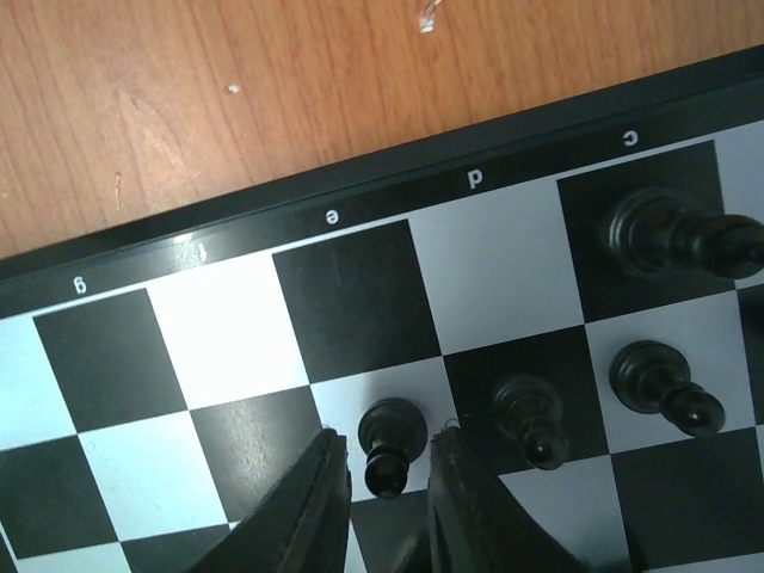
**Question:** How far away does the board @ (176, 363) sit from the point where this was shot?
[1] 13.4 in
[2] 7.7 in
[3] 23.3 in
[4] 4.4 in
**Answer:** [4]

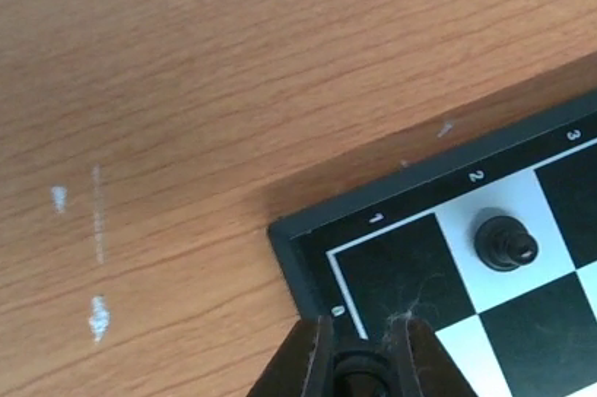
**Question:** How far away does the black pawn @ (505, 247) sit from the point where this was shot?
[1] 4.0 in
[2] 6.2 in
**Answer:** [2]

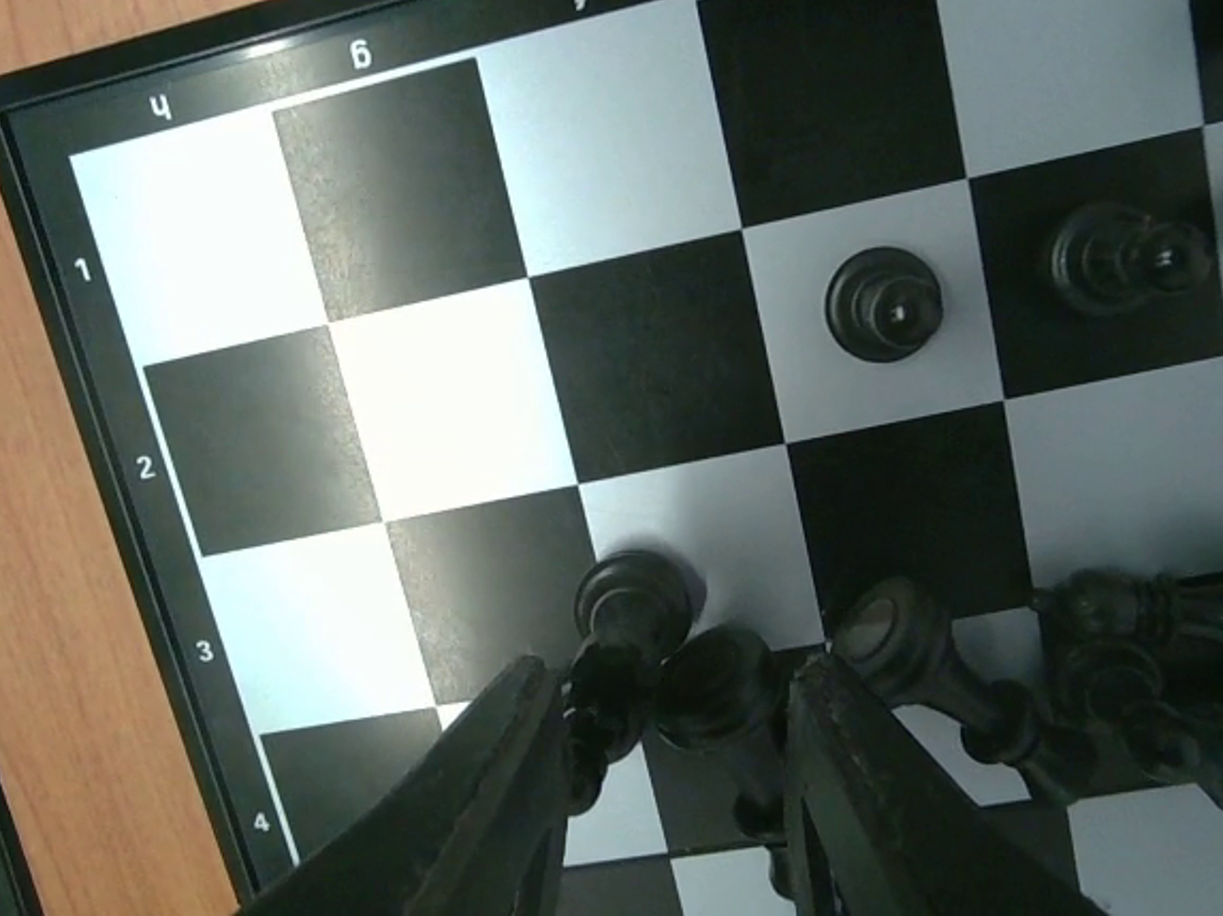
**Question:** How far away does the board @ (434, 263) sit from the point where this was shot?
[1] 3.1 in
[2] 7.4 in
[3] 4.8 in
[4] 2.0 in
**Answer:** [3]

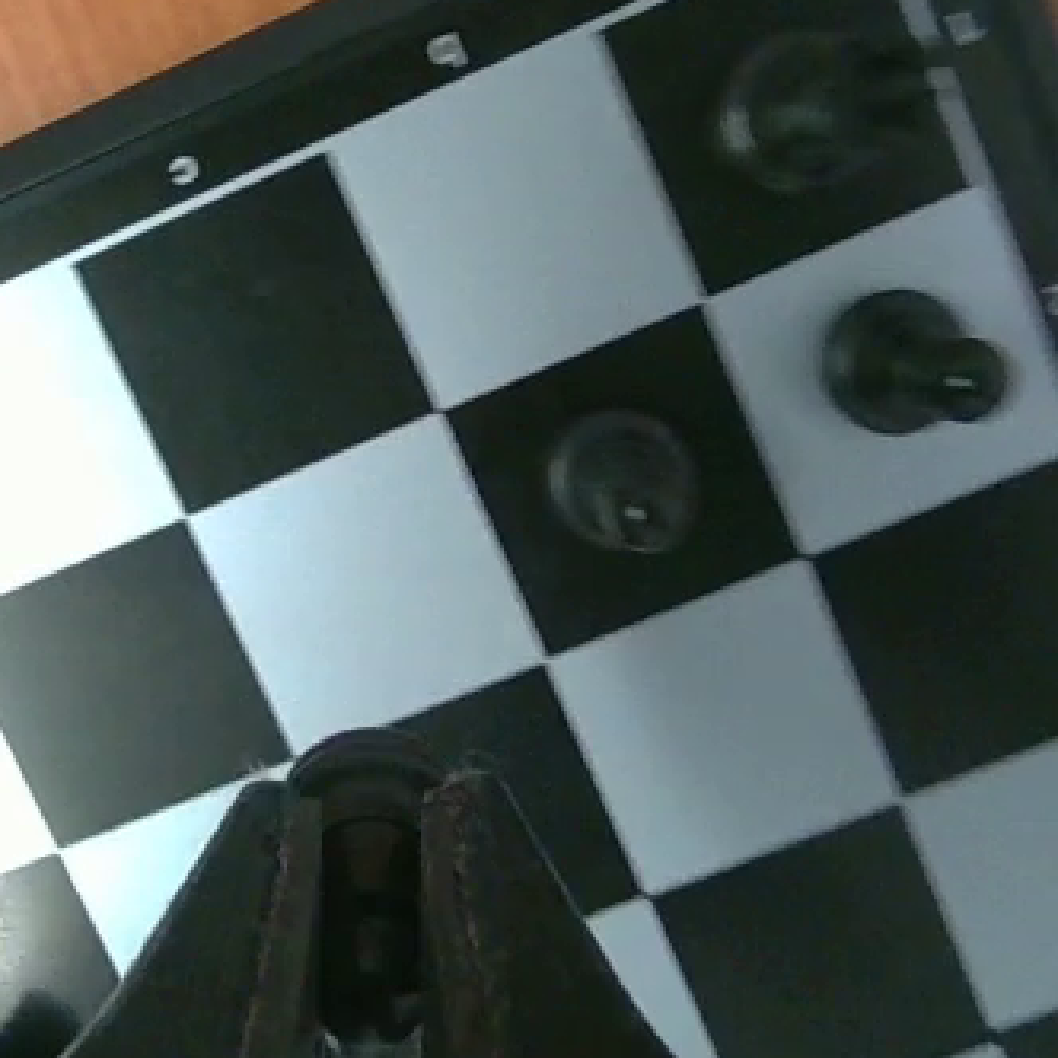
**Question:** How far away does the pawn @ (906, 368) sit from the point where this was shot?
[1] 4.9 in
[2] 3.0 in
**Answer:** [1]

